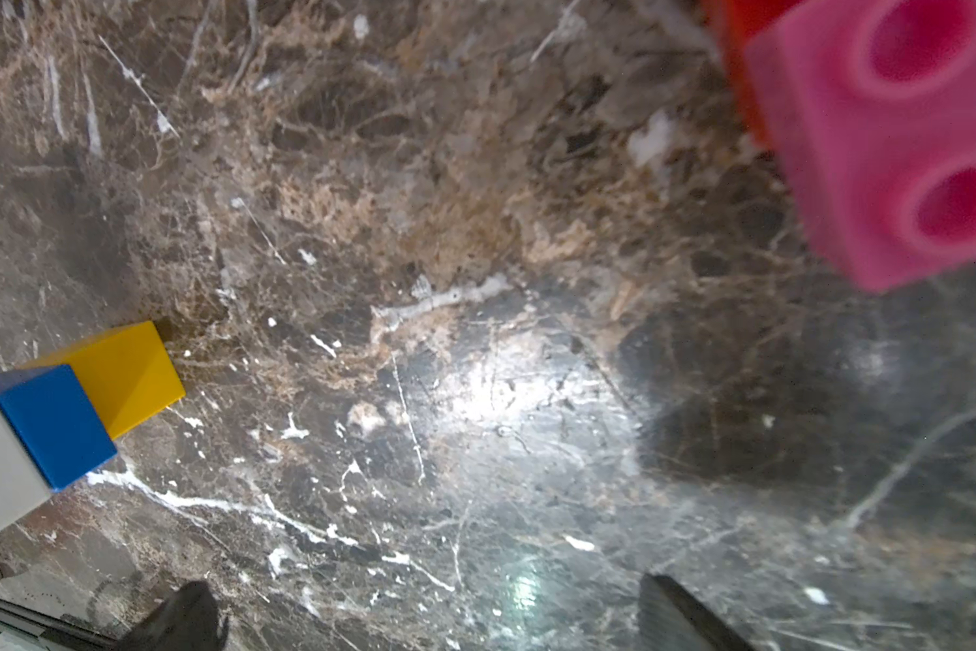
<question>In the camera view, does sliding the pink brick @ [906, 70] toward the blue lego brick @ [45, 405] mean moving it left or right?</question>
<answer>Left.</answer>
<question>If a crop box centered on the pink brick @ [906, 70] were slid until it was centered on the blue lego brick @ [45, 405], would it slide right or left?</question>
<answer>Left.</answer>
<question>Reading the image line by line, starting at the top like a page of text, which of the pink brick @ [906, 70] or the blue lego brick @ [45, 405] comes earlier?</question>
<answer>The pink brick.</answer>
